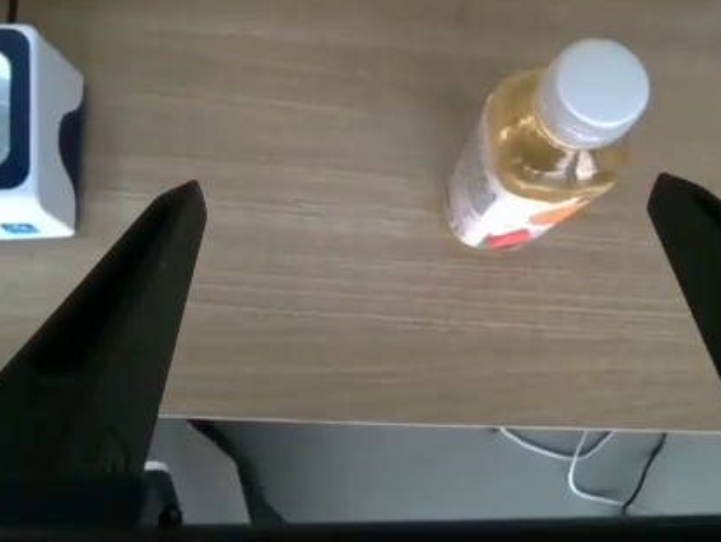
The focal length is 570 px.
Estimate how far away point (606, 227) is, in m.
0.39
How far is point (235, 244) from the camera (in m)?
0.36
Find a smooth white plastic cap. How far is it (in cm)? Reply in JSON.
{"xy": [592, 94], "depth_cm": 21.1}
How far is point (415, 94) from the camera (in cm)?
40.2
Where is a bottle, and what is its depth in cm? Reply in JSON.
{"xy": [542, 161], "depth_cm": 24.1}
